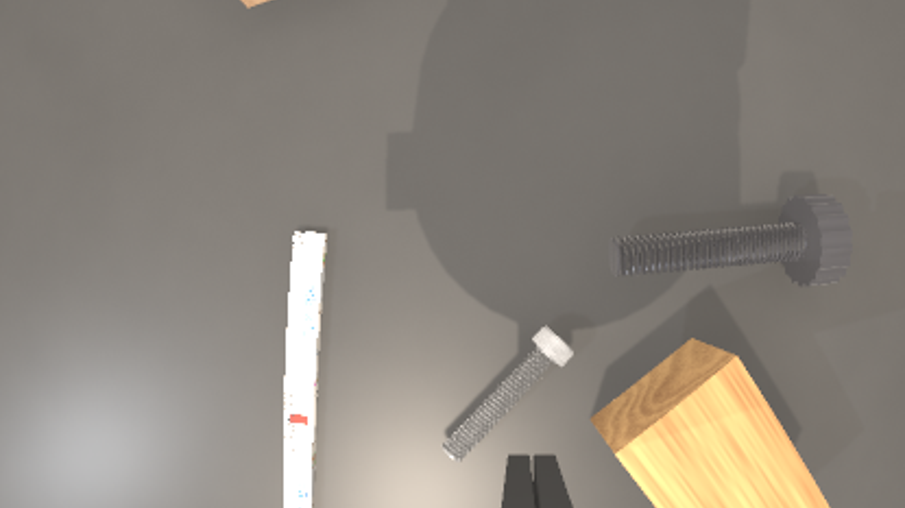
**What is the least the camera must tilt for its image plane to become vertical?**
About 88 degrees.

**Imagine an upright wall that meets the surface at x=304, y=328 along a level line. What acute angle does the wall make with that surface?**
About 89 degrees.

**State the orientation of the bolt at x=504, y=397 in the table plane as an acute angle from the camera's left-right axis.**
About 47 degrees.

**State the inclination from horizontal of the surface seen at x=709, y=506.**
About 0 degrees.

